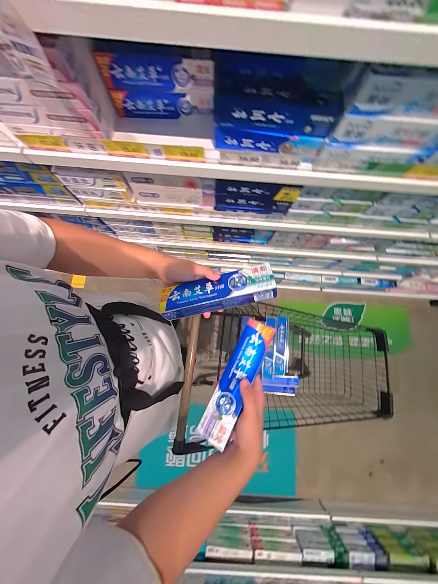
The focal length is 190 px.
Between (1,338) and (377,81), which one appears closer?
(1,338)

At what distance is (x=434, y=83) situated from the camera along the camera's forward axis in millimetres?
295

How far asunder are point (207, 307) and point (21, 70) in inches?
17.52

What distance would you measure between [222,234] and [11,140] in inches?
23.81

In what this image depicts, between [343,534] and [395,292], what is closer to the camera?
[343,534]

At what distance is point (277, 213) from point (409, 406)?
1.780 meters

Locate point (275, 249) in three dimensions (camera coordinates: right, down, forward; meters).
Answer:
(0.260, -0.195, 0.897)

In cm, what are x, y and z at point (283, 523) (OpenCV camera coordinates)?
(35.0, 126.3, 106.2)

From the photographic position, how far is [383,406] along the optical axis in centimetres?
70.0

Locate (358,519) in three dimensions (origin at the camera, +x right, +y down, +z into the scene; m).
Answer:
(0.787, 1.282, 1.095)

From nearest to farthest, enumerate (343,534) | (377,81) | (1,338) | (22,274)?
(1,338) → (22,274) → (377,81) → (343,534)

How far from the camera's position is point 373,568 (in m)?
0.901

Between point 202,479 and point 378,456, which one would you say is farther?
point 378,456

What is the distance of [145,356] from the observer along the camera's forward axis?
0.345 m

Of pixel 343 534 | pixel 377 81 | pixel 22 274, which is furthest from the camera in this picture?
pixel 343 534

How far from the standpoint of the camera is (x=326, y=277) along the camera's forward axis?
1.193m

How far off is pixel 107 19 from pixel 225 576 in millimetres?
1690

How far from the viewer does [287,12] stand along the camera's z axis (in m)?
0.233

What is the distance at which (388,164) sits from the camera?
429 mm

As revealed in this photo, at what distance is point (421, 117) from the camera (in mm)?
345

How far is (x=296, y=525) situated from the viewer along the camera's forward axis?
1.057 m

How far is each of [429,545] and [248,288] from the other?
1794 millimetres

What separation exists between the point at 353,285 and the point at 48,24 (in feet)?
4.959
